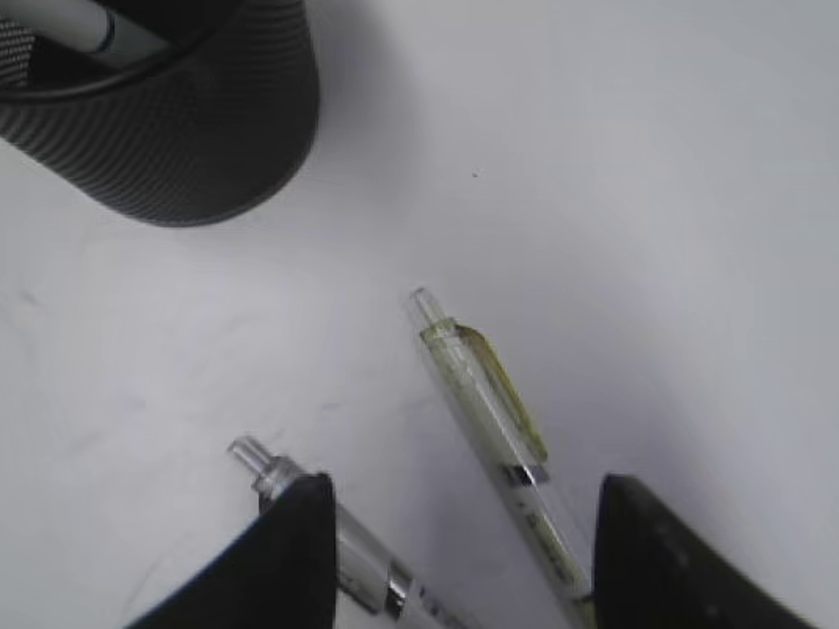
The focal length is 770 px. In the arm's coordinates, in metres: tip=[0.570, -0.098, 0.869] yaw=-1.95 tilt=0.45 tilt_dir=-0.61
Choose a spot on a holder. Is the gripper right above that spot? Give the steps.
Holder: pixel (181, 134)
Where the gripper would land: (419, 461)
Gap right in the image ≈ -0.052 m
Gap up in the image ≈ 0.071 m
Image right, in the arm's axes = (cos(yaw), sin(yaw)) = (cos(-1.95), sin(-1.95)) = (-0.370, -0.929)
Image up, in the arm's axes = (-sin(yaw), cos(yaw)) = (0.929, -0.370)
Move = gap right × image right + gap up × image up = -0.052 × (-0.370, -0.929) + 0.071 × (0.929, -0.370) = (0.085, 0.022) m
New position = tip + move = (0.570, -0.098) + (0.085, 0.022) = (0.655, -0.076) m
Length of the move = √(0.085² + 0.022²) = 0.088 m
Lined up (within 0.02 m)? 0.088 ≥ 0.02, so no
